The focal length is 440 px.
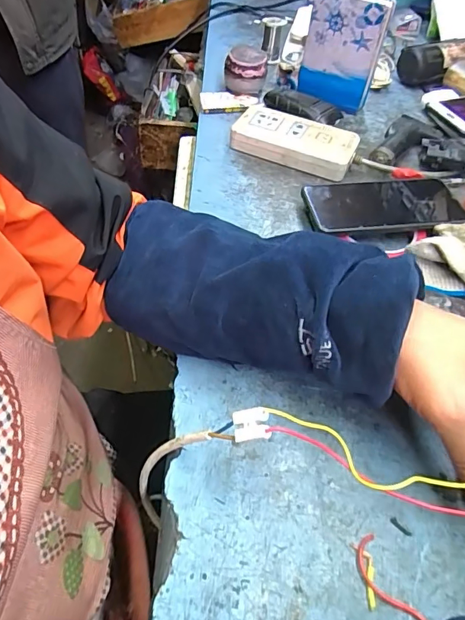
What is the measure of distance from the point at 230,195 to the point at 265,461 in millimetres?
294

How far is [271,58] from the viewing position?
0.71m

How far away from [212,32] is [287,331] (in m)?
0.76

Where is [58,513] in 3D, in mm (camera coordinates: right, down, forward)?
(-122, 139, 325)

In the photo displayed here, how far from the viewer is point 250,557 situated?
0.959 feet

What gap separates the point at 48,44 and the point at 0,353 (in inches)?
33.56

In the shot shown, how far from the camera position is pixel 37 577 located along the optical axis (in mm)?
305

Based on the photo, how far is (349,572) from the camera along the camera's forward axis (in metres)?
0.29

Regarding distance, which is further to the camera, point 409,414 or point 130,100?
point 130,100

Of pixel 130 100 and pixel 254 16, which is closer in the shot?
pixel 254 16

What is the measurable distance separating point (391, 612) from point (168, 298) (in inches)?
8.99

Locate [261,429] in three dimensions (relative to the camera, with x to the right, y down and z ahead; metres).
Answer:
(0.017, 0.069, 0.278)

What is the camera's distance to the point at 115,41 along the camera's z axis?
1827 millimetres

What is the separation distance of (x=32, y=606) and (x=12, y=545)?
0.365ft

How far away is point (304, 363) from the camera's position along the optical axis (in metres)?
0.32

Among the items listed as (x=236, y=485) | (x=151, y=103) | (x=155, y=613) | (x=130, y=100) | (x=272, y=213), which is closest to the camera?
(x=155, y=613)

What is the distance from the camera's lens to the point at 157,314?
1.087ft

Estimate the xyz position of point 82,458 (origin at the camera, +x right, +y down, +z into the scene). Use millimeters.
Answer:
(-120, 115, 364)

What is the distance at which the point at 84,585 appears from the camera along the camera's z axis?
0.34 meters

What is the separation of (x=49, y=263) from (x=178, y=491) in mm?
174

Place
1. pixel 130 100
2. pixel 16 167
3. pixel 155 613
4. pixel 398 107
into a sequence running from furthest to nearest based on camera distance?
pixel 130 100
pixel 398 107
pixel 155 613
pixel 16 167

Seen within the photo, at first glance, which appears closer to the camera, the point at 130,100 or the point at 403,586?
the point at 403,586

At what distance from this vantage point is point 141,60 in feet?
6.15
